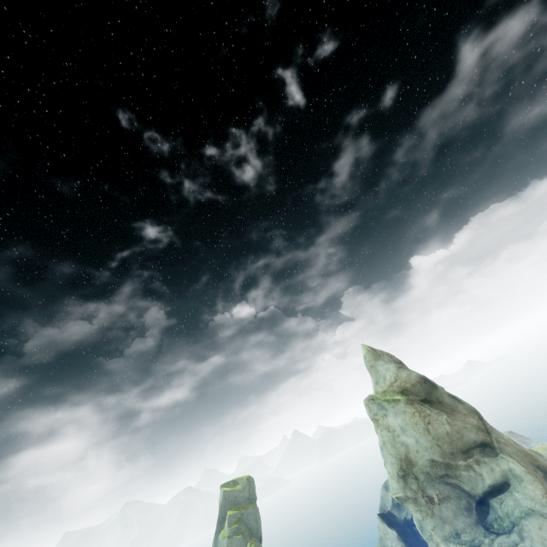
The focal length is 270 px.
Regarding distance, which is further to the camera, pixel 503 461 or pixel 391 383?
pixel 391 383

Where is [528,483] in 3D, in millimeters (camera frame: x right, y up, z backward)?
(23699, -19491, -25406)

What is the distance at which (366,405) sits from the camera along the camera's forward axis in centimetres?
3641

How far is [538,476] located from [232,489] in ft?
159

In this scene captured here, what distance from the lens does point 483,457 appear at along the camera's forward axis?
2856 centimetres

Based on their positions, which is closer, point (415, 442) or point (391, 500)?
point (415, 442)

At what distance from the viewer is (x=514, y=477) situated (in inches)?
1038

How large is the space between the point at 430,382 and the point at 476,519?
13.0 m

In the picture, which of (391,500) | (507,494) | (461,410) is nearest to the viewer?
(507,494)

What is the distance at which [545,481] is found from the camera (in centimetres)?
2558

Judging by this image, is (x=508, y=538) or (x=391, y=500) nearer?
(x=508, y=538)

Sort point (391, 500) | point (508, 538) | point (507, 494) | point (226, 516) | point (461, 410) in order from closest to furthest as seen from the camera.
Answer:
point (508, 538) < point (507, 494) < point (461, 410) < point (391, 500) < point (226, 516)

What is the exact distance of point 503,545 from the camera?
23875 millimetres

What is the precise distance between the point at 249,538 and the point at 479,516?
38.4 metres

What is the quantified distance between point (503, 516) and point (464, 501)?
309cm

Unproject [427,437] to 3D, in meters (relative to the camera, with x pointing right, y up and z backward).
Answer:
(17.44, -18.50, -30.92)

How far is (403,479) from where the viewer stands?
3086cm

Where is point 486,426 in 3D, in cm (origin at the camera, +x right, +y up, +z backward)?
(2396, -1714, -3073)

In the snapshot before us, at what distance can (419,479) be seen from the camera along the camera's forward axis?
30.1 meters

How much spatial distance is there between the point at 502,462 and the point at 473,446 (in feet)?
7.99

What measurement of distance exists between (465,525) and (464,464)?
5186 millimetres

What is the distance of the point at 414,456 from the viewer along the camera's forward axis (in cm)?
3088

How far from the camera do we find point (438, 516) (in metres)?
28.2
